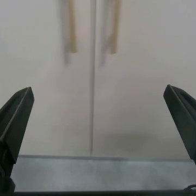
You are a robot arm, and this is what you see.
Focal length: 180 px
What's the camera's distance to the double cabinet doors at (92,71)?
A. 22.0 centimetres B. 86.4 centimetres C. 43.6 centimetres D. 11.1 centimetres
C
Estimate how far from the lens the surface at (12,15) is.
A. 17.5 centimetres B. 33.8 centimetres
B
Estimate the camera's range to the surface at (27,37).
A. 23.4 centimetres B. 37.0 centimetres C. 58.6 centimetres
B
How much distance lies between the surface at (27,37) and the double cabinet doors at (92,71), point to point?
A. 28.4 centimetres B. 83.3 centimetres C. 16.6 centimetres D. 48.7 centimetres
C
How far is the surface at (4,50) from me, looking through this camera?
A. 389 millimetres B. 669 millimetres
A
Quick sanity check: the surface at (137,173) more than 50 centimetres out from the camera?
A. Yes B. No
A
